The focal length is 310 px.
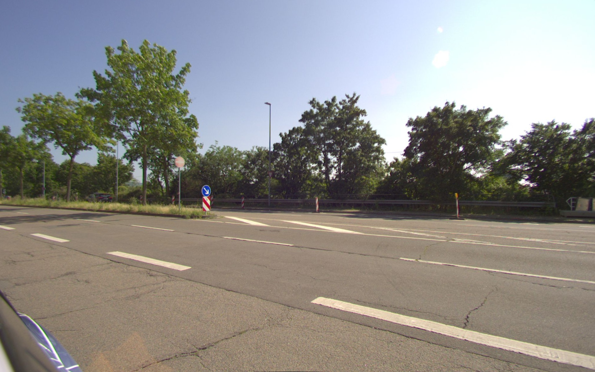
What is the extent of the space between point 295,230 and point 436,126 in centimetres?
1551

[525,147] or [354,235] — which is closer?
[354,235]

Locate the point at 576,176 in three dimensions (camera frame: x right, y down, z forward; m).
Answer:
(17.16, -0.49, 18.70)

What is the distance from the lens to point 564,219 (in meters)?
16.4

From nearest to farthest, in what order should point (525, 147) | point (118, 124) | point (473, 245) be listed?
point (473, 245)
point (525, 147)
point (118, 124)

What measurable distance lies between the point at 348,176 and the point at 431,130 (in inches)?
442

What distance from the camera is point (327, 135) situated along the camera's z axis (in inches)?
1271

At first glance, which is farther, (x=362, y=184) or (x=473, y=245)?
(x=362, y=184)

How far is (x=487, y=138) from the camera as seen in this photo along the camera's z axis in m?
21.0

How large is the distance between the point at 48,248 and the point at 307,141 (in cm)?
2268

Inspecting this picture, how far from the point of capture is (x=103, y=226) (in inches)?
508

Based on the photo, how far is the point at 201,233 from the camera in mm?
10487

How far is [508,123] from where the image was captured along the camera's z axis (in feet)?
72.5

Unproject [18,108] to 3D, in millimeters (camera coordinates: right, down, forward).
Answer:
(-24783, -6652, 27903)

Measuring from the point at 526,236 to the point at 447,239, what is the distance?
2.75m

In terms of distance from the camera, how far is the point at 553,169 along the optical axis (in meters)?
21.8

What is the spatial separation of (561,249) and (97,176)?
217ft

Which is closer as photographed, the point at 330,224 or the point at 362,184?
the point at 330,224

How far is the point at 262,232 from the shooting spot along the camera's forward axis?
10556 mm

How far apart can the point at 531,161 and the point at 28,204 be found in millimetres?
46308

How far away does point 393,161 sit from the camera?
25.1m

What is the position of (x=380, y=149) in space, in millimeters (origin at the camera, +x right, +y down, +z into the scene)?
(7773, -3053, 27546)

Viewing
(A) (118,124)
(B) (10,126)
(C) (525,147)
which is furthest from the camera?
(B) (10,126)
